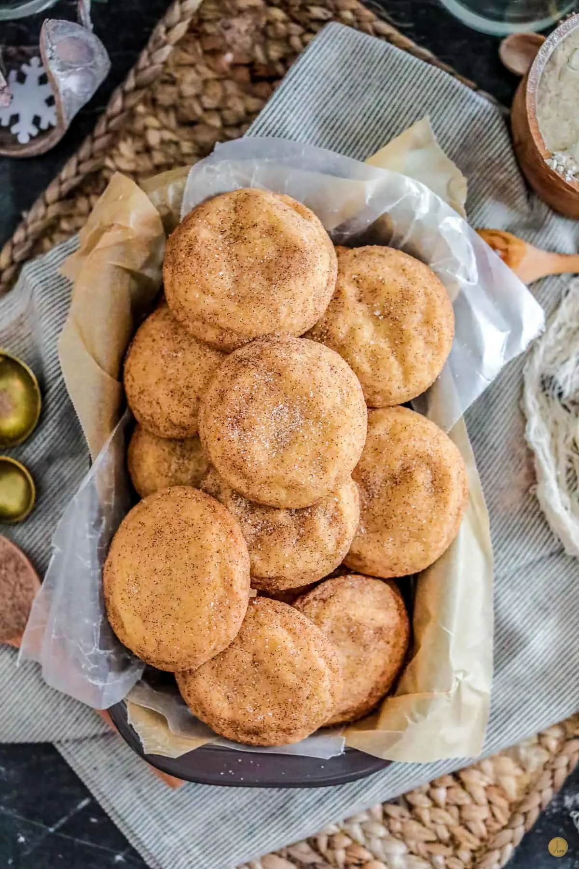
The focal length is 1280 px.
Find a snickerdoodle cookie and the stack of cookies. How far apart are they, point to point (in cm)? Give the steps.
Snickerdoodle cookie: at (176, 578), depth ≈ 50.4 cm
Stack of cookies: at (281, 471), depth ≈ 49.6 cm
Gap in the image plane ≈ 5.9 cm
Depth gap = 50.4 − 49.6 = 0.8 cm
Straight-line distance = √(gap in the image plane² + depth gap²) = √(5.9² + 0.8²) = 6.0 cm
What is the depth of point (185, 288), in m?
0.51
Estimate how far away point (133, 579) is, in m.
0.51
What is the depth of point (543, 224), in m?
0.62
